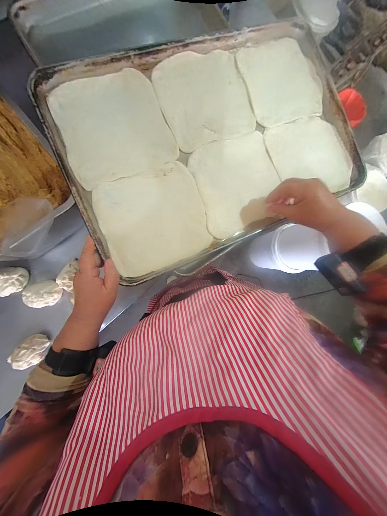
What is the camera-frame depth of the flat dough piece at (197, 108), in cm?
34.7
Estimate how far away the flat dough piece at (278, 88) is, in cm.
37.8
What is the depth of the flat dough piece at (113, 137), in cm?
31.9
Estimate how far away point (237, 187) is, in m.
0.350
